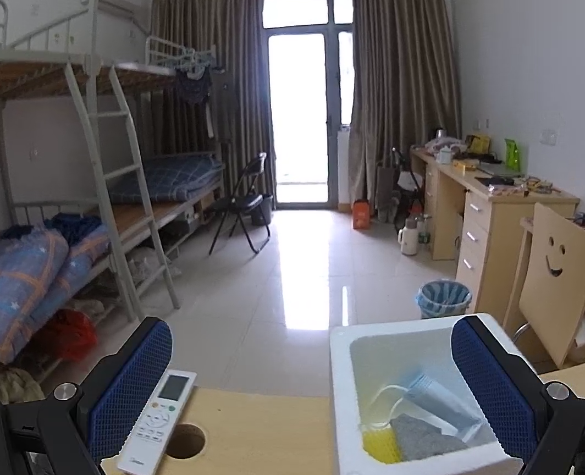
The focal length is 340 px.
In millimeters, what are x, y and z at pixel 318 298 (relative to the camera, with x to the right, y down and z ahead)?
(156, 369, 2032)

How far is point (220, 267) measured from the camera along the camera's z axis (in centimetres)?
248.1

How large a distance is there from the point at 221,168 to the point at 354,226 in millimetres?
1475

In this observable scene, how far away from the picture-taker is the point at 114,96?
2.847 m

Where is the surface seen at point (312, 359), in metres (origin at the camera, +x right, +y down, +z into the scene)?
(0.090, 0.578, 1.526)

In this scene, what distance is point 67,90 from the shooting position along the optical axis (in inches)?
76.18

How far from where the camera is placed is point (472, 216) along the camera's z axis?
1600 millimetres

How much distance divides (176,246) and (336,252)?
128.3 cm

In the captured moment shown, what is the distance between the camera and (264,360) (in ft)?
5.008

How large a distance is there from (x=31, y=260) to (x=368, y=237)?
98.71 inches

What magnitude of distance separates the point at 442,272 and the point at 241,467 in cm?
218.1

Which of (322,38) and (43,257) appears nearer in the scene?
(43,257)

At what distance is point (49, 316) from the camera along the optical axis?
108.2 centimetres

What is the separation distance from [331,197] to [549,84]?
2.528 meters

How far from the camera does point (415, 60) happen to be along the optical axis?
113.18 inches

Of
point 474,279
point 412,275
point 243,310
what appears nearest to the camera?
point 474,279

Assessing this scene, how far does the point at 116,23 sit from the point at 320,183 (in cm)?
283.4

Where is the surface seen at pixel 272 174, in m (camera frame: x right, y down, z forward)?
(-0.216, -0.673, 3.562)

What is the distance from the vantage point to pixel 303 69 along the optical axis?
325.2cm

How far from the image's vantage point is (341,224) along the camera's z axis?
321.7cm

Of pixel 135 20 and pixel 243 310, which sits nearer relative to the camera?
pixel 243 310

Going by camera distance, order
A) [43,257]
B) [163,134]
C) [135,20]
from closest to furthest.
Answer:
[43,257], [135,20], [163,134]

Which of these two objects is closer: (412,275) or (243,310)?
(243,310)
